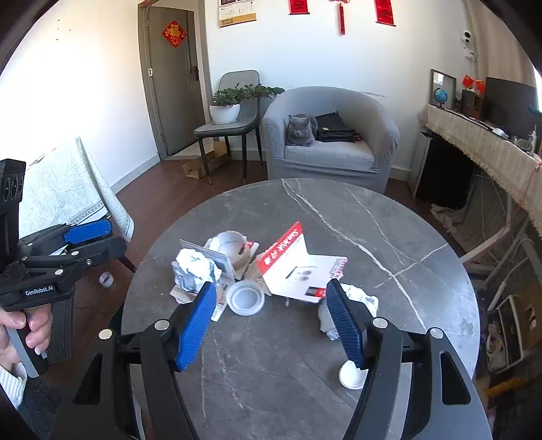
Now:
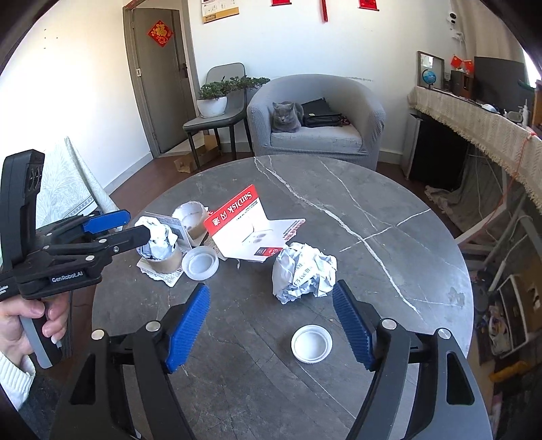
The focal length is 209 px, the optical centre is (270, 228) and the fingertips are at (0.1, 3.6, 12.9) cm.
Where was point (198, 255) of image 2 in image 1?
[241, 289]
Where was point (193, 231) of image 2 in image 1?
[236, 264]
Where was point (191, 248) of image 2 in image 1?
[234, 282]
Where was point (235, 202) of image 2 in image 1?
[284, 240]
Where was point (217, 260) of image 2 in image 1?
[263, 296]
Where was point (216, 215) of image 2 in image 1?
[268, 254]
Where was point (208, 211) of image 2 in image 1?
[247, 241]
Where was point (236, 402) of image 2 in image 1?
[291, 427]
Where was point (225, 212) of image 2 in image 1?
[275, 251]
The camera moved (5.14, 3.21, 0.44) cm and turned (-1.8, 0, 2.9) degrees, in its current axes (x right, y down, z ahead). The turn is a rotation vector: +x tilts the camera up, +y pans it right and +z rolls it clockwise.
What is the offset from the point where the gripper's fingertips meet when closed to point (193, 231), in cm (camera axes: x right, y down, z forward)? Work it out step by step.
Match in image 1: (236, 264)
Lens distortion: small
Without the rotation = (236, 264) rotated by (1.8, 0, -2.9) degrees = (238, 259)
Disparity in x = 238 - 193 = 45 px
Pixels from centre = 238 - 270 = -32 px
Depth = (focal length · move right - pixels from centre · move ahead) / disparity = (209 · 5.14 - (-32) · 0.44) / 45 = (1074.26 - (-14.08)) / 45 = 1088.34 / 45 = 24.2 cm
Right of the camera ≈ -9.3 cm
Down from the camera ≈ 0.4 cm
From the fingertips = (right, down, depth) - fingertips = (-9.3, 0.4, 24.2) - (0.1, 3.6, 12.9) = (-9.4, -3.2, 11.3) cm
Between the fingers? no
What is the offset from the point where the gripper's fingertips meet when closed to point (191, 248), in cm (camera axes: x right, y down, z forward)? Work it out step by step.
Match in image 1: (234, 282)
Lens distortion: small
Without the rotation = (234, 282) rotated by (1.8, 0, -2.9) degrees = (237, 277)
Disparity in x = 237 - 191 = 46 px
Pixels from centre = 237 - 270 = -33 px
Depth = (focal length · move right - pixels from centre · move ahead) / disparity = (209 · 5.14 - (-33) · 0.44) / 46 = (1074.26 - (-14.52)) / 46 = 1088.78 / 46 = 23.7 cm
Right of the camera ≈ -9.5 cm
Down from the camera ≈ 2.4 cm
From the fingertips = (right, down, depth) - fingertips = (-9.5, 2.4, 23.7) - (0.1, 3.6, 12.9) = (-9.6, -1.2, 10.8) cm
Between the fingers? no
